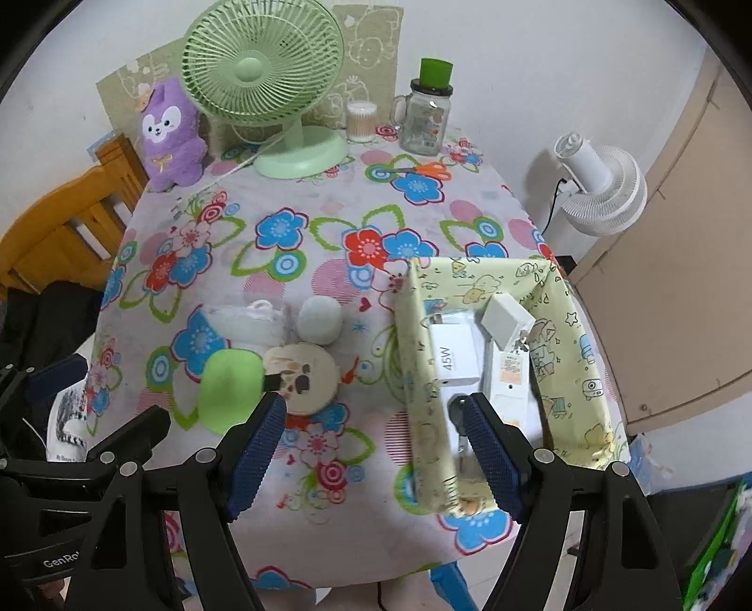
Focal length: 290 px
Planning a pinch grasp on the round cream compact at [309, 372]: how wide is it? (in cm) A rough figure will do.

Approx. 6 cm

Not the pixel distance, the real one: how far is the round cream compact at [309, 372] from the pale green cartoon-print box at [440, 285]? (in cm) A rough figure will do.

Approx. 15 cm

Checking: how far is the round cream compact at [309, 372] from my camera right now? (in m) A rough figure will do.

Approx. 0.28 m

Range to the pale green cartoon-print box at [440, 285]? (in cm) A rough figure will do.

Approx. 25 cm

